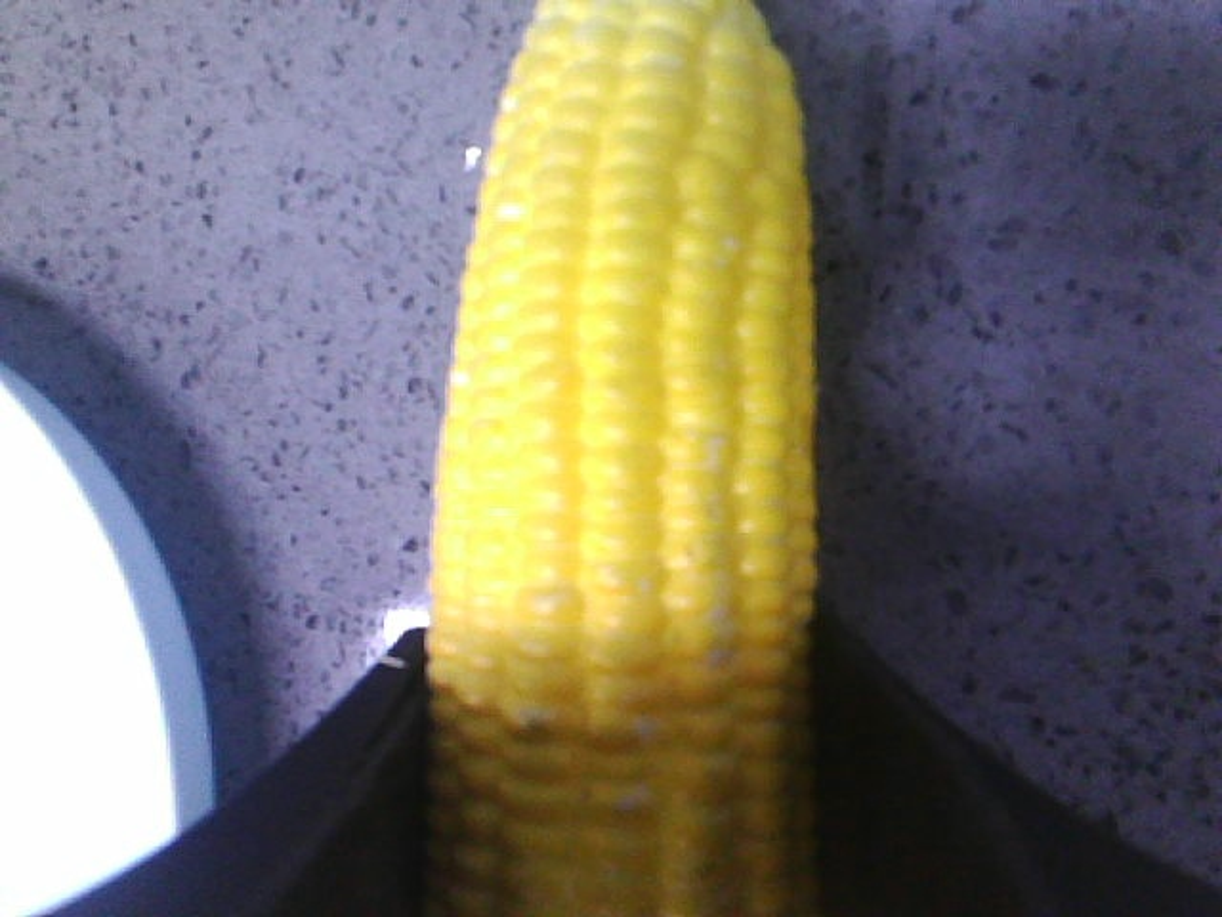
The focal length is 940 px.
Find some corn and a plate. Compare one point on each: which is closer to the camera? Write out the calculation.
Corn: at (625, 520), depth ≈ 9.1 cm
Plate: at (104, 721), depth ≈ 16.5 cm
Comparison: 9.1 < 16.5
Answer: corn
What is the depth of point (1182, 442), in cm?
12.5
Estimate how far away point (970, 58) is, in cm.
13.2
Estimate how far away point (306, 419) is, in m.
0.159
